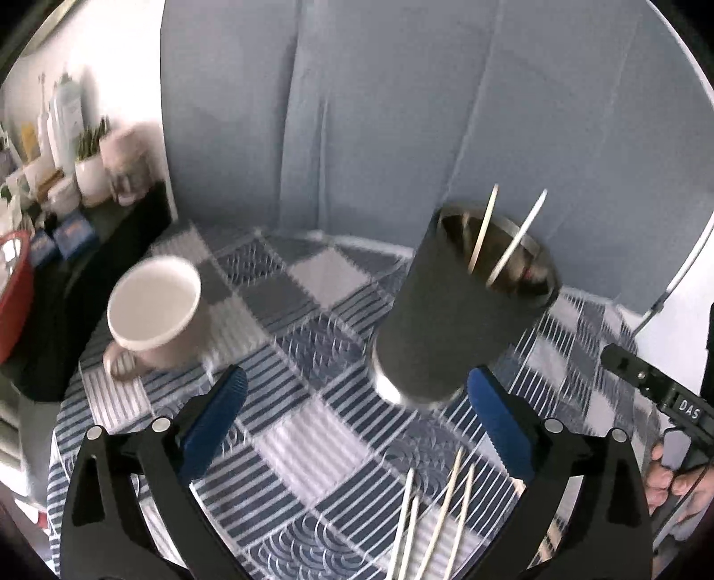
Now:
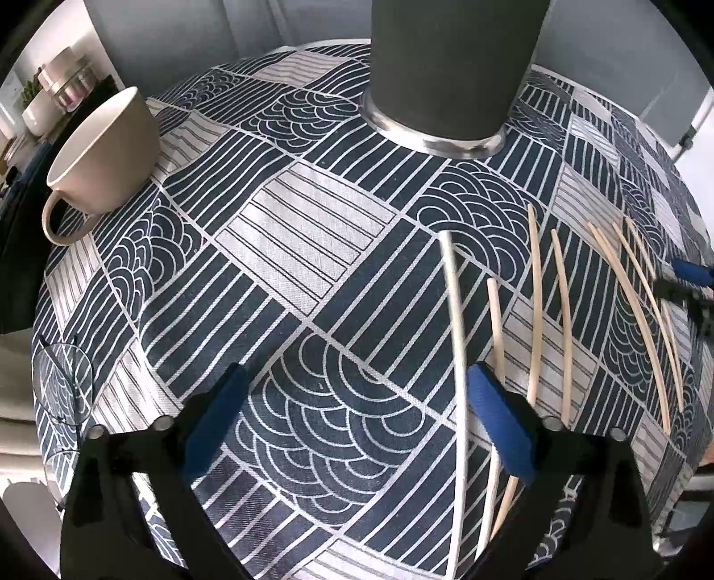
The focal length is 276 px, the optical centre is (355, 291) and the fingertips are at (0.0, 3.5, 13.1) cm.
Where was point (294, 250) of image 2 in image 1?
[306, 465]
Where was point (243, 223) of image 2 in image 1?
[275, 437]
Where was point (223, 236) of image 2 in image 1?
[260, 442]
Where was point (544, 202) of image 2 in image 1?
[472, 444]
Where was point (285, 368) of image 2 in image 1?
[293, 528]
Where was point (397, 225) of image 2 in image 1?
[371, 460]
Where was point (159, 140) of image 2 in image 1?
[207, 317]
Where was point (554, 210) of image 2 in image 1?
[478, 450]
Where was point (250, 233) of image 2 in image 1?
[279, 445]
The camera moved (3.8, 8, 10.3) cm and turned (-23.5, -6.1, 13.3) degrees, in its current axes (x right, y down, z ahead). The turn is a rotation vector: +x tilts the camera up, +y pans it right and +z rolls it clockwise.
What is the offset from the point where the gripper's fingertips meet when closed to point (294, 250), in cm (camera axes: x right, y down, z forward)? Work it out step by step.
Same point in image 1: (306, 465)
Lens distortion: too large to triangulate
Depth ≈ 13.6 cm
Right of the camera = (x - centre x) · depth / focal length = (294 - 355) · 13.6 / 276 = -3.0 cm
Down from the camera = (y - centre y) · depth / focal length = (250 - 291) · 13.6 / 276 = -2.0 cm
Offset = (right, down, depth) - fingertips = (-3.0, -2.0, 13.6) - (0.0, 3.5, 13.1) = (-3.0, -5.5, 0.5) cm
If I closed now, would that point be between the fingertips? no
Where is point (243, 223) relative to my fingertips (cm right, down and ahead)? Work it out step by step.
Same point in image 1: (275, 437)
Lens distortion: too large to triangulate
Depth ≈ 14.2 cm
Right of the camera ≈ -6.3 cm
Down from the camera ≈ -3.8 cm
Offset = (right, down, depth) - fingertips = (-6.3, -3.8, 14.2) - (0.0, 3.5, 13.1) = (-6.3, -7.3, 1.1) cm
If I closed now, would that point be between the fingertips? no
